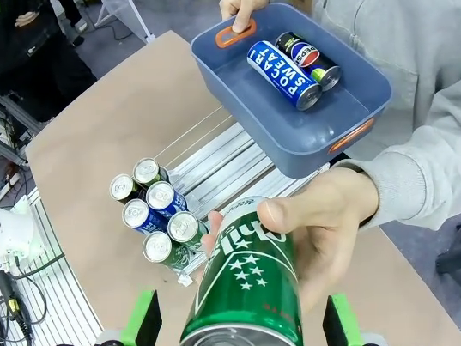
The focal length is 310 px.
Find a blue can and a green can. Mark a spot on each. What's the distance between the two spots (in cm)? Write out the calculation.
Blue can: at (164, 199), depth ≈ 51.7 cm
Green can: at (160, 249), depth ≈ 49.4 cm
Gap in the image plane ≈ 8.2 cm
Depth gap = 51.7 - 49.4 = 2.3 cm
Distance = √(gap in the image plane² + depth gap²) = √(8.2² + 2.3²) = 8.5 cm
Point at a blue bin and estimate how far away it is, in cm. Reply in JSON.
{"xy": [300, 141], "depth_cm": 44.8}
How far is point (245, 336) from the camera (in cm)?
9.8
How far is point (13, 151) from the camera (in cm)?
166.5
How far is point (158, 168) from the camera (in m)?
0.557
